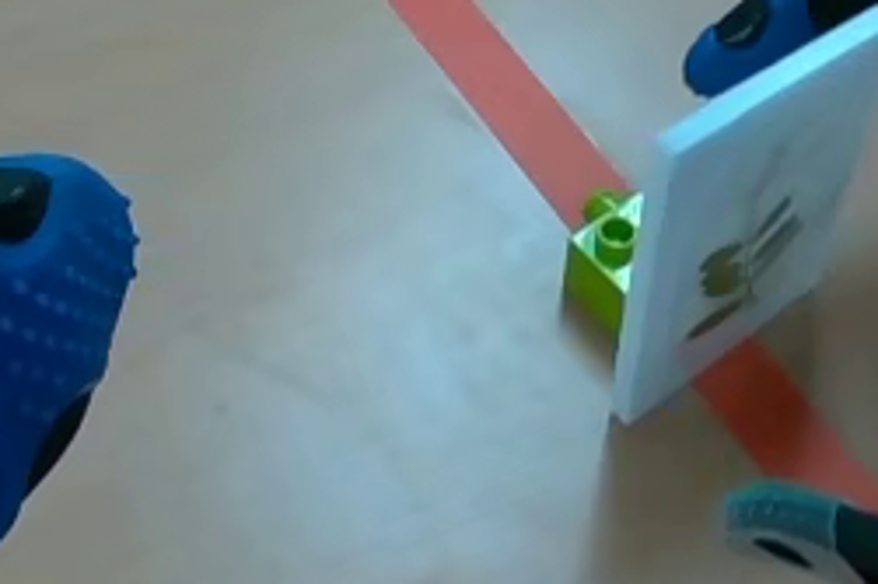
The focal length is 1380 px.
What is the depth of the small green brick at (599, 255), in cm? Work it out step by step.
Actual span ~ 2.8 cm
Edge pixels: (589, 318), (610, 194)
Apparent span = sqrt((610 - 589)**2 + (318 - 194)**2) = 126 px
Distance = focal length * actual span / apparent span = 1380 * 2.8 / 126 = 30.7 cm
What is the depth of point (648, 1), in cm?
36.4
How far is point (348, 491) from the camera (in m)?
0.283
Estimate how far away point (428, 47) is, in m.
0.349
